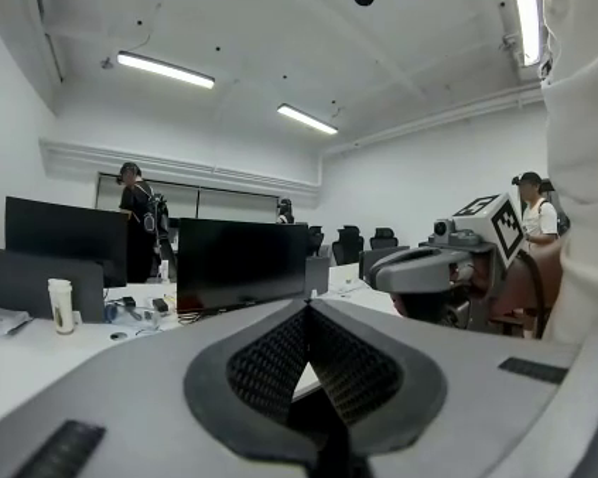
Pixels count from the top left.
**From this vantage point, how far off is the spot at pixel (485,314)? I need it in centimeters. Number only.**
19.4

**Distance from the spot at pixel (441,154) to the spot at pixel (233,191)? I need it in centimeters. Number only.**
397.3

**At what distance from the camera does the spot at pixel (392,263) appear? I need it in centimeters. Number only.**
22.7

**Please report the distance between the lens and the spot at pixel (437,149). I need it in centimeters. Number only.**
281.5

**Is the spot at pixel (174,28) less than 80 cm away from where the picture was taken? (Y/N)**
N

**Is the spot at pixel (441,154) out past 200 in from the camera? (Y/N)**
N

